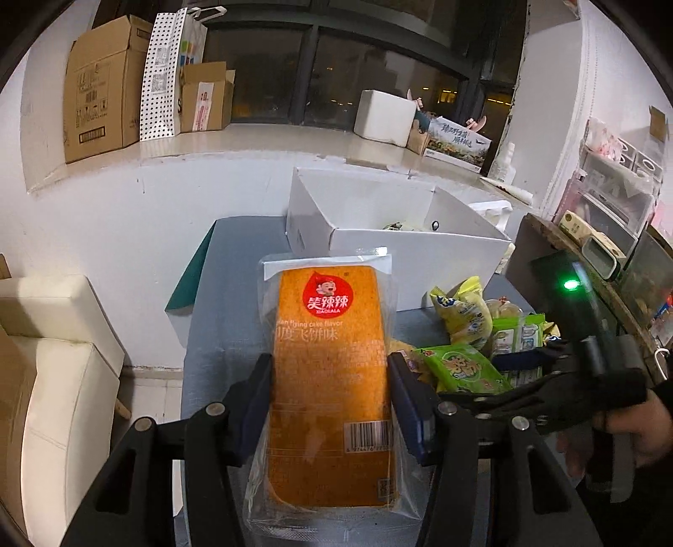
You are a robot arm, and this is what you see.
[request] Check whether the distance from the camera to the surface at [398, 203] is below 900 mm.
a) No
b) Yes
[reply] b) Yes
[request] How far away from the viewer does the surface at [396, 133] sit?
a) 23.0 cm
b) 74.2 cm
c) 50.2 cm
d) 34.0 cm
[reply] b) 74.2 cm
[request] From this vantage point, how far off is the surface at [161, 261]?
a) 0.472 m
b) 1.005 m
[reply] a) 0.472 m
